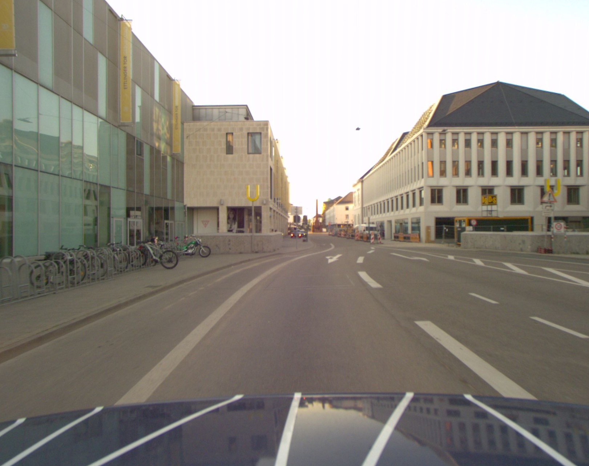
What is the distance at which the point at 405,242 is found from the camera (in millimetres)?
40454

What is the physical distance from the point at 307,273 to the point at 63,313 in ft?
24.2

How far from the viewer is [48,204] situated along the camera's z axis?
58.9 ft

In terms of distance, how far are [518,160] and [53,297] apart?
44097mm

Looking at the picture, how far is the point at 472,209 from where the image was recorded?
37.6 m

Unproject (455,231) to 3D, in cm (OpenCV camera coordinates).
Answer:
(1646, -15, 3365)

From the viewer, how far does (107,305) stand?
725 centimetres

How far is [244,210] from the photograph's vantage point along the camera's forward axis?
4157 cm

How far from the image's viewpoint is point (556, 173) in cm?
3784

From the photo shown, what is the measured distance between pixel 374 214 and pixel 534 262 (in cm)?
5100

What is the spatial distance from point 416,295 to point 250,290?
4298 millimetres

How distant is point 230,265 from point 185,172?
88.0ft

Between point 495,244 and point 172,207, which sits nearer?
point 495,244

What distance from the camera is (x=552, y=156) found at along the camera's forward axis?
3745cm

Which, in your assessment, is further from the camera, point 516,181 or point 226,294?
point 516,181

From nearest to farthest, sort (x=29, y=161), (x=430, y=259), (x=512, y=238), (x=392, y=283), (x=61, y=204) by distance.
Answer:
1. (x=392, y=283)
2. (x=430, y=259)
3. (x=29, y=161)
4. (x=61, y=204)
5. (x=512, y=238)

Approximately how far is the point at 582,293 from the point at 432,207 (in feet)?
105

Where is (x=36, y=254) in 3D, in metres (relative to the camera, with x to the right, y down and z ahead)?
(-13.27, 1.07, 17.16)

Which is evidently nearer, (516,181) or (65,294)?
(65,294)

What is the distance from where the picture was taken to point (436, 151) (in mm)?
37725

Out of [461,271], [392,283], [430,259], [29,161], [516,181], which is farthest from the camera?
[516,181]

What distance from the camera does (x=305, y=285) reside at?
9523 mm

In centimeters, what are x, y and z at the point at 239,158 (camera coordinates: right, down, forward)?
(-628, -857, 3808)
